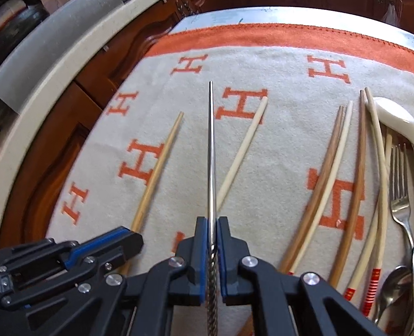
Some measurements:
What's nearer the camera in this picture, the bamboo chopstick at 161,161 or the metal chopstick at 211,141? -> The metal chopstick
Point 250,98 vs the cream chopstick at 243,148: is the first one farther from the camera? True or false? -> True
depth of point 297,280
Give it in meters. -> 0.068 m
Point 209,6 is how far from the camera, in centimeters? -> 56.9 cm
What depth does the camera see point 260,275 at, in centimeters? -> 7.0 cm
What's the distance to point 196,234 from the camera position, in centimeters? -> 10.0 cm
